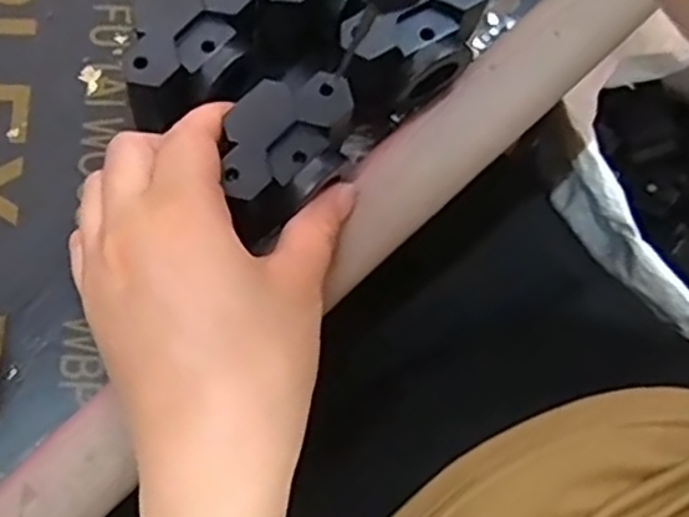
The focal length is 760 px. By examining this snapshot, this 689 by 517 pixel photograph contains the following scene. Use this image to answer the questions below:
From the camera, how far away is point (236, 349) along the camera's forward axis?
0.21 m

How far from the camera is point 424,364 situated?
1.486ft

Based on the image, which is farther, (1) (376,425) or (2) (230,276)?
(1) (376,425)

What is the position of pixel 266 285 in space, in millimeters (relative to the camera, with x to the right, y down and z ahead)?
(-24, 8, 229)

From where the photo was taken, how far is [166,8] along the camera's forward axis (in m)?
0.27

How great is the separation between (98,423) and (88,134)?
0.11m

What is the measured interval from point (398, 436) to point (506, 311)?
94 millimetres

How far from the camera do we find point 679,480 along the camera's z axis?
324mm

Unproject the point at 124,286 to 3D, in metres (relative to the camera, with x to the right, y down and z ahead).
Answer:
(-0.066, 0.008, 0.222)

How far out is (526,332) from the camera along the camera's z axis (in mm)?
446

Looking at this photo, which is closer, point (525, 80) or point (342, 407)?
point (525, 80)

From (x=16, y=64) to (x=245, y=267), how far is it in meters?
0.15

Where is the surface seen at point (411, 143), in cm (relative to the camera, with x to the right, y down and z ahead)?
(2.3, -4.2, 29.8)

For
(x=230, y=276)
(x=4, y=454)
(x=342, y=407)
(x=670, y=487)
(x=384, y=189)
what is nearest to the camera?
(x=230, y=276)

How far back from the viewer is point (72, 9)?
0.31 metres

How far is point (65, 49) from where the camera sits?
0.30 metres

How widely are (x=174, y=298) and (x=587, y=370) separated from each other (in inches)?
11.54

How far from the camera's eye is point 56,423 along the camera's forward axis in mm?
258

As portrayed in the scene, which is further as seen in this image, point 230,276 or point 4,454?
point 4,454

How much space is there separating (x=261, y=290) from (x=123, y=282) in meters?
0.04

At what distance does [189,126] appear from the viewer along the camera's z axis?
247 mm

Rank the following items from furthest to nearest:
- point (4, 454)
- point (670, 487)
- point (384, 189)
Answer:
point (670, 487)
point (384, 189)
point (4, 454)

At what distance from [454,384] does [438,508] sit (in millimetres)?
138
